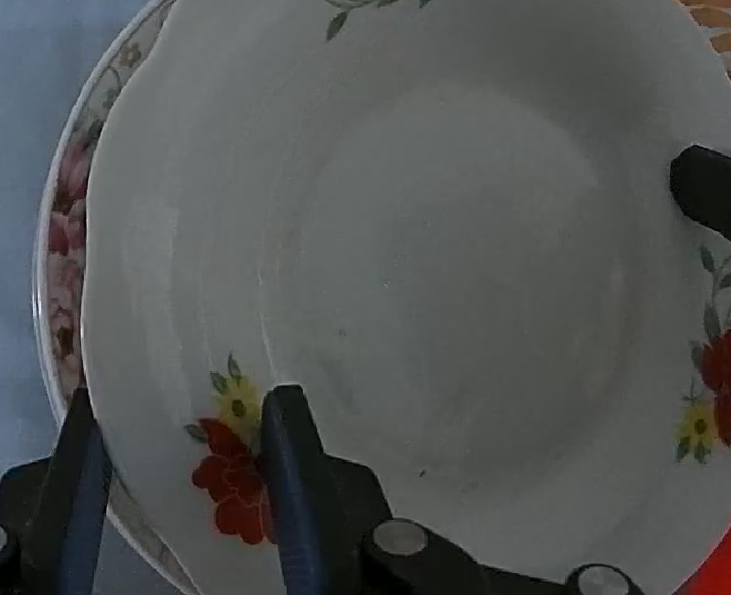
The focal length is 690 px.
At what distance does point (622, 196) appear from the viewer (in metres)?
0.173

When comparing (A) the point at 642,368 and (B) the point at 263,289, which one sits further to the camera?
(A) the point at 642,368

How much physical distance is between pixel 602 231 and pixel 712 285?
0.035 m

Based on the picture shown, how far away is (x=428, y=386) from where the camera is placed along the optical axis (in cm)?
15.6

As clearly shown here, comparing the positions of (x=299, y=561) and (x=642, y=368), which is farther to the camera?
(x=642, y=368)

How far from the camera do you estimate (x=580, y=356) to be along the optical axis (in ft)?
0.556

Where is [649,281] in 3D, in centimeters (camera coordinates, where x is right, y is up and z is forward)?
(7.7, 0.2, 17.2)

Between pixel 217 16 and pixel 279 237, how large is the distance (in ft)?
0.148

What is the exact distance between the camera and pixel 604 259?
0.172 meters

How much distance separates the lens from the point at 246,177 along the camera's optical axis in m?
0.126

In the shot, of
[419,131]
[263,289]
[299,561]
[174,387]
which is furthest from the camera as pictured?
[419,131]

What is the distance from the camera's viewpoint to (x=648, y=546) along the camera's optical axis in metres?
0.156

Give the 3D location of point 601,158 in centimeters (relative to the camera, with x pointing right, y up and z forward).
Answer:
(6.4, 3.4, 17.2)

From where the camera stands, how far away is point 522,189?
0.541 feet

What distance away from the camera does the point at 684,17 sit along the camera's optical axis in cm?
15.5

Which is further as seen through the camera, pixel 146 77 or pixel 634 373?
pixel 634 373

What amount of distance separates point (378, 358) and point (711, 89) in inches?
4.43

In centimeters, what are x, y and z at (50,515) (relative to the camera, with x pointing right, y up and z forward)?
(-3.8, -2.9, 7.7)

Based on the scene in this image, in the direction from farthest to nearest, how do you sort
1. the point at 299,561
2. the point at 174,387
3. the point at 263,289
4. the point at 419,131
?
the point at 419,131 → the point at 263,289 → the point at 174,387 → the point at 299,561

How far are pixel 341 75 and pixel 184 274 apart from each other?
0.182ft

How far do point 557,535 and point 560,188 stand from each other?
0.085 meters

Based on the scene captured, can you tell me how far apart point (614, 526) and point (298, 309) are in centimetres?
9.8

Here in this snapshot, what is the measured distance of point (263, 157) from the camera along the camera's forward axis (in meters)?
0.128
